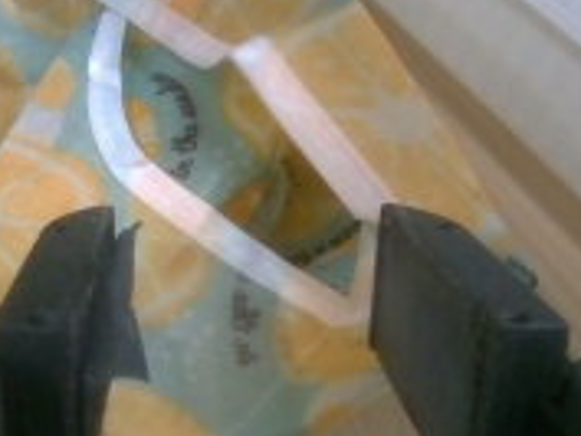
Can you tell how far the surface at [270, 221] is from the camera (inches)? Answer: The depth is 6.8 inches.
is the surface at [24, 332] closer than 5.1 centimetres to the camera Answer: no
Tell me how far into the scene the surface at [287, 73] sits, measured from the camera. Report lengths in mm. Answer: About 154 millimetres.
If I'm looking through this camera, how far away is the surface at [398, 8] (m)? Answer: Looks like 0.199 metres.
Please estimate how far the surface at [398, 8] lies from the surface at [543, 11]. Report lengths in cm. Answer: approx 4.8 centimetres
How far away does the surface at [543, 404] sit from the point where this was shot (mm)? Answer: It's 76 millimetres away.
